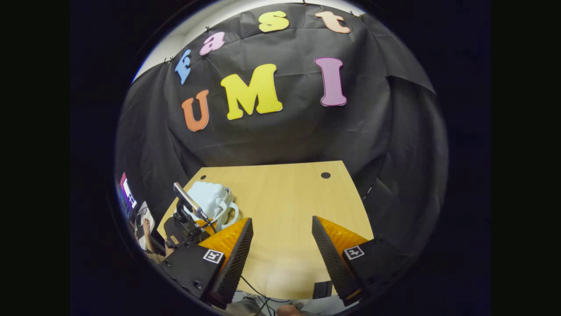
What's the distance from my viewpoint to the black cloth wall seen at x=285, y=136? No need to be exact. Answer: Roughly 0.84 m.
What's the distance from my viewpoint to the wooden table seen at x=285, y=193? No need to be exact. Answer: Roughly 0.73 m.
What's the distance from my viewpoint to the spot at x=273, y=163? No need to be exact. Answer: Roughly 0.98 m.
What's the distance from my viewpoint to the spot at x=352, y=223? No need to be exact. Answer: Roughly 0.50 m.
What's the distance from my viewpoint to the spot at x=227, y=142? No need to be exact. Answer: Roughly 0.90 m.
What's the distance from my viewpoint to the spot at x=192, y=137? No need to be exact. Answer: Roughly 0.89 m.
